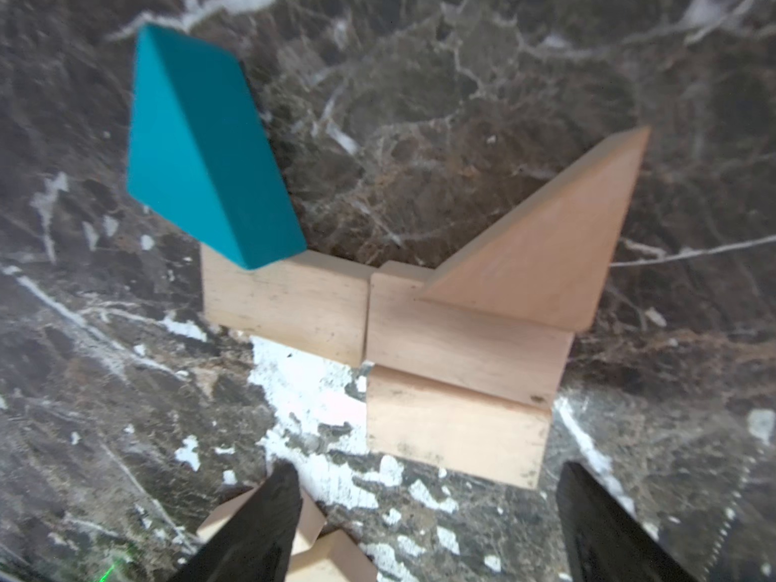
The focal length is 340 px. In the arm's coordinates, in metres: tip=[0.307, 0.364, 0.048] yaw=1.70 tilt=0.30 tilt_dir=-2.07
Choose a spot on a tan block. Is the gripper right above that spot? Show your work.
Tan block: at (442, 424)
Going straight down, the gripper lands at: (443, 435)
Gap right in the picture: about 0.000 m
Gap up in the picture: about 0.004 m
Picture right, in the arm's axes = (cos(yaw), sin(yaw)) = (cos(1.70), sin(1.70)) = (-0.129, 0.992)
Picture up, in the arm's axes = (-sin(yaw), cos(yaw)) = (-0.992, -0.129)
Move = gap right * picture right + gap up * picture up = 0.000 * (-0.129, 0.992) + 0.004 * (-0.992, -0.129) = (-0.004, -0.001) m
New position = tip + move = (0.307, 0.364) + (-0.004, -0.001) = (0.303, 0.363) m
Length of the move = sqrt((-0.004)^2 + (-0.001)^2) = 0.004 m
Lined up (within 0.02 m)? 0.004 < 0.02, so yes
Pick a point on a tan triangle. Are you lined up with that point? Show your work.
Tan triangle: at (529, 272)
Going straight down, the gripper lands at: (443, 435)
Gap right in the picture: about 0.023 m
Gap up in the picture: about 0.059 m
Picture right, in the arm's axes = (cos(yaw), sin(yaw)) = (cos(1.70), sin(1.70)) = (-0.129, 0.992)
Picture up, in the arm's axes = (-sin(yaw), cos(yaw)) = (-0.992, -0.129)
Move = gap right * picture right + gap up * picture up = 0.023 * (-0.129, 0.992) + 0.059 * (-0.992, -0.129) = (-0.061, 0.015) m
New position = tip + move = (0.307, 0.364) + (-0.061, 0.015) = (0.246, 0.379) m
Length of the move = sqrt((-0.061)^2 + 0.015^2) = 0.063 m
Lined up (within 0.02 m)? 0.063 >= 0.02, so no
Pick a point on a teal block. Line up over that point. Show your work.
Teal block: at (205, 173)
Going straight down, the gripper lands at: (443, 435)
Gap right in the picture: about -0.059 m
Gap up in the picture: about 0.077 m
Picture right, in the arm's axes = (cos(yaw), sin(yaw)) = (cos(1.70), sin(1.70)) = (-0.129, 0.992)
Picture up, in the arm's axes = (-sin(yaw), cos(yaw)) = (-0.992, -0.129)
Move = gap right * picture right + gap up * picture up = -0.059 * (-0.129, 0.992) + 0.077 * (-0.992, -0.129) = (-0.069, -0.068) m
New position = tip + move = (0.307, 0.364) + (-0.069, -0.068) = (0.238, 0.296) m
Length of the move = sqrt((-0.069)^2 + (-0.068)^2) = 0.097 m
Lined up before the move (within 0.02 m)? 0.097 >= 0.02, so no
